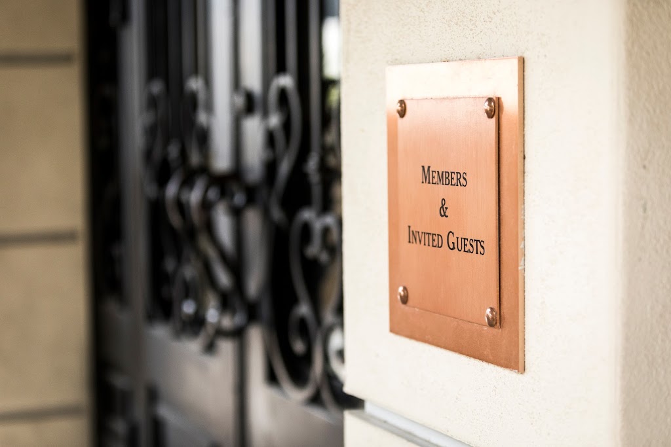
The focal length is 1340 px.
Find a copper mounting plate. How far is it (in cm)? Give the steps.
Location: (470, 207)
Endpoints: (451, 63), (464, 353)
Apparent size = sqrt((464 - 451)^2 + (353 - 63)^2) = 290 px
Physical size: about 30.0 cm
Depth = focal length * physical size / apparent size = 1340 * 30.0 / 290 = 138.6 cm
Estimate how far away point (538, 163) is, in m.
1.302
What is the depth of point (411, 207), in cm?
143.8
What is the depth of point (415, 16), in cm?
142.5
